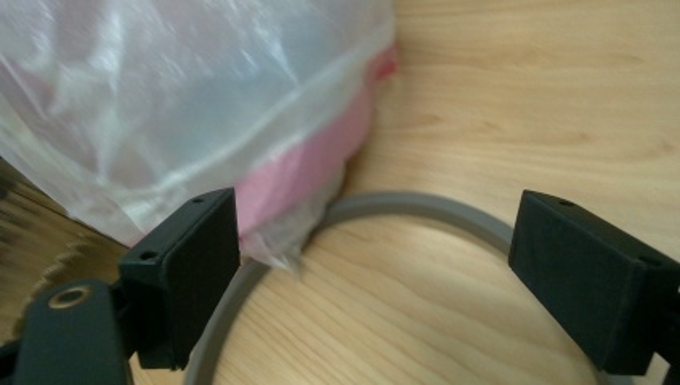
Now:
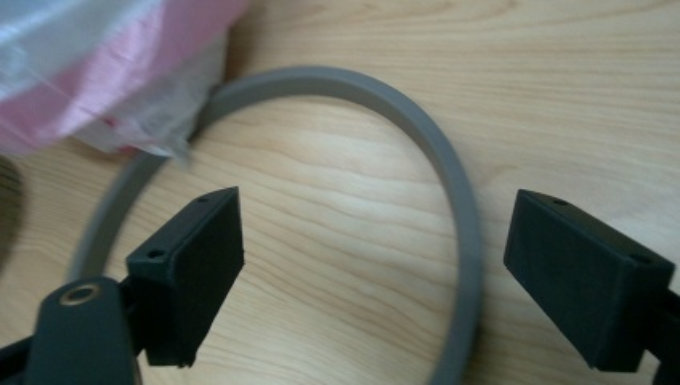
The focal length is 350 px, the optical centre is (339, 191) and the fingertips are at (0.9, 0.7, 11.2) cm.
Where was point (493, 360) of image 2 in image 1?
out of view
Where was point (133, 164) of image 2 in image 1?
[246, 271]
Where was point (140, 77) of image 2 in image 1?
[275, 205]
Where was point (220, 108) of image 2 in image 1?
[333, 218]
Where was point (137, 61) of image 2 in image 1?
[274, 193]
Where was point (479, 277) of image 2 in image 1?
out of view
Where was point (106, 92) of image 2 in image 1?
[246, 217]
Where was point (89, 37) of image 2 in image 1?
[236, 170]
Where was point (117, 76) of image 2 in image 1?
[257, 204]
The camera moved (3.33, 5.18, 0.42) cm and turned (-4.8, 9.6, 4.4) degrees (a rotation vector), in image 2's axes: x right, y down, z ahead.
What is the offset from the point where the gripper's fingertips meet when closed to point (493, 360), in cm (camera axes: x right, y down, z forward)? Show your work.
Match in image 1: out of view, so can't triangulate
Depth by eye: about 12.0 cm
Right of the camera = (x - centre x) * depth / focal length = (493 - 339) * 12.0 / 350 = 5.3 cm
Down from the camera = (y - centre y) * depth / focal length = (360 - 191) * 12.0 / 350 = 5.8 cm
From the fingertips = (right, down, depth) - fingertips = (5.3, 5.8, 12.0) - (0.9, 0.7, 11.2) = (4.4, 5.1, 0.8) cm
Is that point where the fingertips would close? no
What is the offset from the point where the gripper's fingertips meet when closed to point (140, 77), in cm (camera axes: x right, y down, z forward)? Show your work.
Match in image 1: (275, 205)
Lens distortion: small
Corrected for the turn = (275, 205) rotated by (4.8, -9.6, -4.4) degrees = (212, 183)
Parallax in y = 183 - 77 = 106 px
Pixels from centre = 183 - 191 = -8 px
Depth = (focal length * move down - pixels from centre * move ahead) / parallax = (350 * 5.18 - (-8) * 0.42) / 106 = (1813 - (-3.36)) / 106 = 1816.36 / 106 = 17.1 cm
Right of the camera = (x - centre x) * depth / focal length = (140 - 339) * 17.1 / 350 = -9.7 cm
Down from the camera = (y - centre y) * depth / focal length = (77 - 191) * 17.1 / 350 = -5.6 cm
From the fingertips = (right, down, depth) - fingertips = (-9.7, -5.6, 17.1) - (0.9, 0.7, 11.2) = (-10.6, -6.3, 5.9) cm
Is that point where the fingertips would close? no
